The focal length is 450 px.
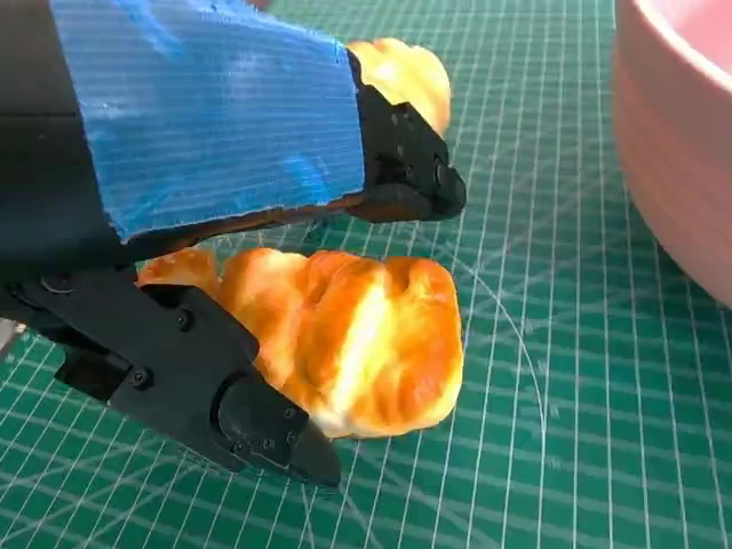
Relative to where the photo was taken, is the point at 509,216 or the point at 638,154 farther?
the point at 509,216

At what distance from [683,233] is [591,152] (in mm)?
104

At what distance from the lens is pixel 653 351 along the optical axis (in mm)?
155

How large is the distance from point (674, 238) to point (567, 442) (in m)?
0.070

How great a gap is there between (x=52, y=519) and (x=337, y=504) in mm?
96

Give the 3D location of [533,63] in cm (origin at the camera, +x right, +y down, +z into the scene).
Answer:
(9.9, -12.5, 26.0)

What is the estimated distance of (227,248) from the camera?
204mm

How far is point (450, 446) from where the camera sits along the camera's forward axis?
0.145 m

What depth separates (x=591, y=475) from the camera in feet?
0.445

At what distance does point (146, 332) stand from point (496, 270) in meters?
0.140

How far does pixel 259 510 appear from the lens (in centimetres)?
14.1

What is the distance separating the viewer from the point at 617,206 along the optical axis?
7.60 inches

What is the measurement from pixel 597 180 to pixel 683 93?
0.112 metres

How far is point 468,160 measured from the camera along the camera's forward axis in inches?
8.66

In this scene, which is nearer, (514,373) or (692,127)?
(692,127)

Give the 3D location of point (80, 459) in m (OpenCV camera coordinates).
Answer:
(-0.100, 0.064, 0.157)

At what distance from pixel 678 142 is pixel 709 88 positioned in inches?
0.69

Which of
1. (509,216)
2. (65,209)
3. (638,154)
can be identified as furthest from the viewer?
(509,216)

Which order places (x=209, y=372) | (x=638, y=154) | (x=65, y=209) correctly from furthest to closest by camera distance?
(x=638, y=154) > (x=209, y=372) > (x=65, y=209)

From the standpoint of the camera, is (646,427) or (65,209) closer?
(65,209)

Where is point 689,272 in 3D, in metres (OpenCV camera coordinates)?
(0.100, -0.001, 0.137)

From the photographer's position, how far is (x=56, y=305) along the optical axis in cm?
6.4

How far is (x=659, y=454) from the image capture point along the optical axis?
0.448 ft
